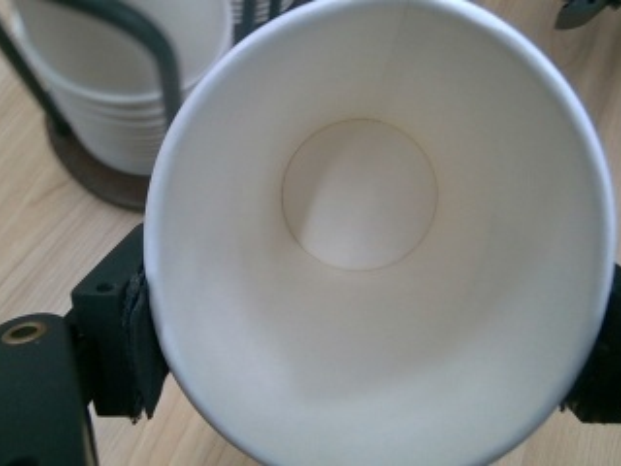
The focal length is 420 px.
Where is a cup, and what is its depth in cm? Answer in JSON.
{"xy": [371, 195], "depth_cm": 12.9}
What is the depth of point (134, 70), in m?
0.137
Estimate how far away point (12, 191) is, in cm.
20.3
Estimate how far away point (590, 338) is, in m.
0.068
